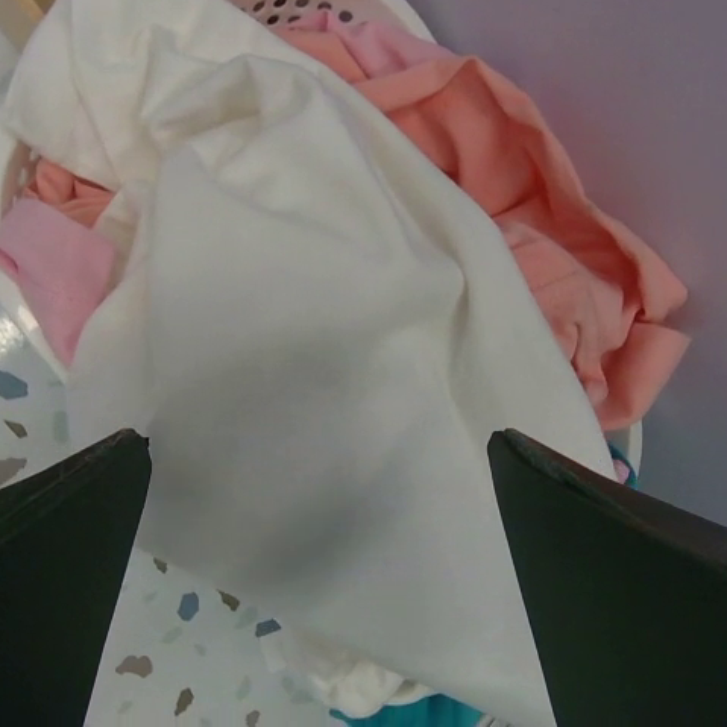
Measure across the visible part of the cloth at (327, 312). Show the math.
True span ≈ 16.5 cm
Endpoints: (193, 571), (413, 147)
Span in the image = √((413 − 193)² + (571 − 147)²) = 478 px
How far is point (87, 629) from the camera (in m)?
0.112
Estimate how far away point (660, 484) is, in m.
0.395
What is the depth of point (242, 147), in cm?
19.1
